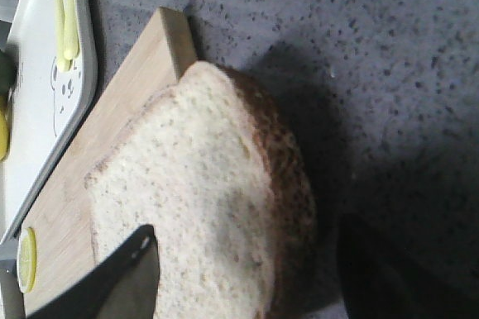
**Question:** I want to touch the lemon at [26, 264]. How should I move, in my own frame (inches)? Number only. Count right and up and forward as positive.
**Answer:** -7.9, -6.5, +8.2

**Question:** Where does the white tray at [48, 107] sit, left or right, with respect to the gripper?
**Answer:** left

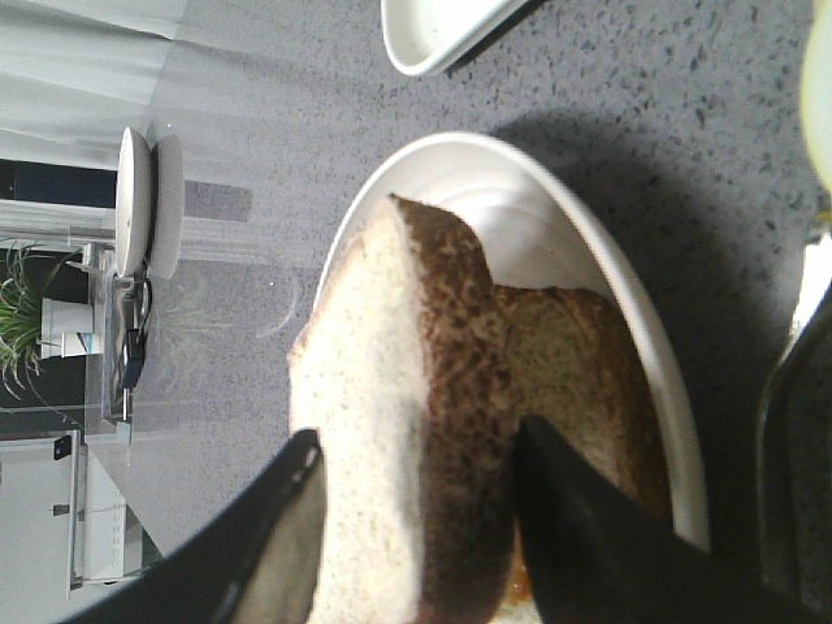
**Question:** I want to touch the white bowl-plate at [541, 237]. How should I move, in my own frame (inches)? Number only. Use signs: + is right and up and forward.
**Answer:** +1.2, +1.0, +2.7

